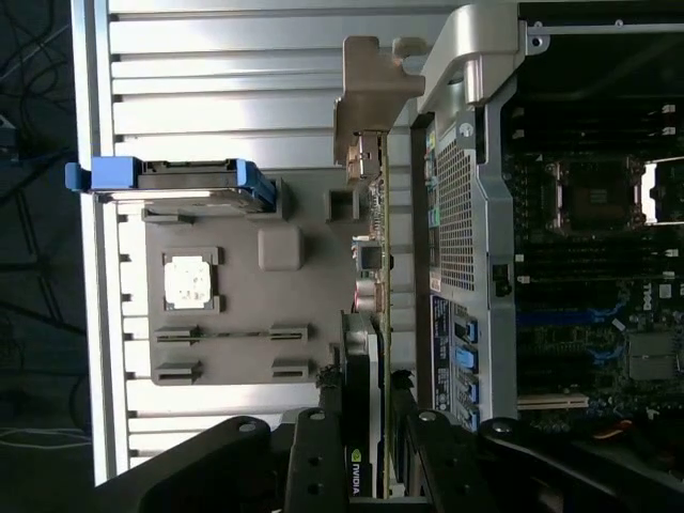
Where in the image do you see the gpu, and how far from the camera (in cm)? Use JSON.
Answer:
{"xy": [364, 353], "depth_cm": 14.2}

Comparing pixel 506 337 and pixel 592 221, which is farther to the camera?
pixel 592 221

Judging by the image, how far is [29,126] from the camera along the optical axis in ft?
4.019

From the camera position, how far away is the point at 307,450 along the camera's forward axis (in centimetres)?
9.0

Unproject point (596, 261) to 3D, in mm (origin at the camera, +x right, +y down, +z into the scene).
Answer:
(249, 0, 405)

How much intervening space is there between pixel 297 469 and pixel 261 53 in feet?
1.383

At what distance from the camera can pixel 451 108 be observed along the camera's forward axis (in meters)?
0.336

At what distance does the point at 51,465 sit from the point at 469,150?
1.564 meters

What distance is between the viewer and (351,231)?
417 mm

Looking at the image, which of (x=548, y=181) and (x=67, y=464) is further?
(x=67, y=464)

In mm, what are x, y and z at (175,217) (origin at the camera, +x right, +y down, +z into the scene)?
(-147, -39, 375)

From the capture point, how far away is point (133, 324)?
423 mm

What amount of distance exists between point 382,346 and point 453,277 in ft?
0.658

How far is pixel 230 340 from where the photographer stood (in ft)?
1.363

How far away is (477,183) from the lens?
0.266m

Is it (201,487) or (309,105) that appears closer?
(201,487)

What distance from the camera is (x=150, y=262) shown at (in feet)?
1.353

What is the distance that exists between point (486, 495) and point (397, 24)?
43.9 centimetres
